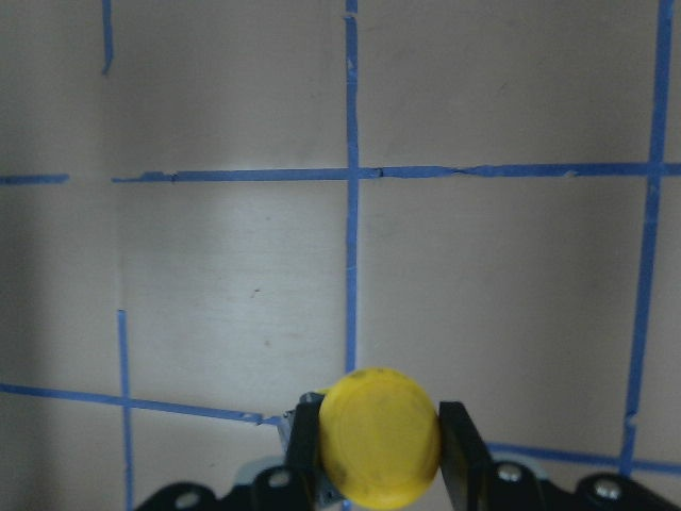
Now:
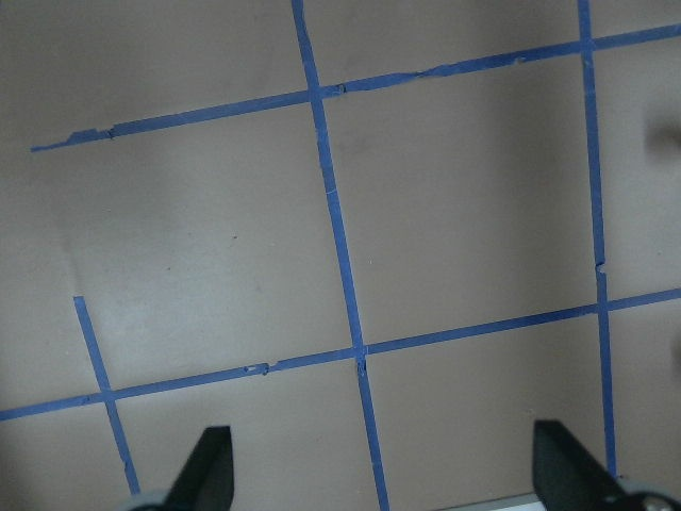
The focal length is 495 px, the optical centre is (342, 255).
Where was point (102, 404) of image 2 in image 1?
[120, 407]
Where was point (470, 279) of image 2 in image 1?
[478, 390]
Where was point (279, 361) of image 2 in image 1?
[272, 416]
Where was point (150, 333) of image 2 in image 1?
[170, 358]
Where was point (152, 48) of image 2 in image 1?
[220, 110]
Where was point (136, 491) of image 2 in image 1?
[130, 491]
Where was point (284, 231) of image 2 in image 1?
[301, 295]
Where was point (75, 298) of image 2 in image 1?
[119, 311]
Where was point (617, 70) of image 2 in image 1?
out of view
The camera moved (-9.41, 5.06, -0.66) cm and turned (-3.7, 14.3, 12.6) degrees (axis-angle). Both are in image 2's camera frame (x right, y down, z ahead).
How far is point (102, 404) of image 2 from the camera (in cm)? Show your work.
Same point in image 1: (120, 407)
Lens distortion: small
Corrected for the turn = (120, 407) rotated by (3.7, -14.3, -12.6) degrees = (1, 457)
Parallax in x = 1 - 102 = -101 px
Pixels from centre = 1 - 342 = -341 px
Depth = (focal length × move right - pixels from centre × move ahead) / parallax = (495 × (-9.41) - (-341) × (-0.66)) / (-101) = (-4657.95 - 225.06) / (-101) = -4883.01 / (-101) = 48.3 cm
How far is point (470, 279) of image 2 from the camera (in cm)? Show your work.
Same point in image 1: (478, 390)
Lens distortion: small
Corrected for the turn = (478, 390) rotated by (3.7, -14.3, -12.6) degrees = (372, 334)
Parallax in x = 372 - 470 = -98 px
Pixels from centre = 372 - 342 = 30 px
Depth = (focal length × move right - pixels from centre × move ahead) / parallax = (495 × (-9.41) - 30 × (-0.66)) / (-98) = (-4657.95 - (-19.8)) / (-98) = -4638.15 / (-98) = 47.3 cm
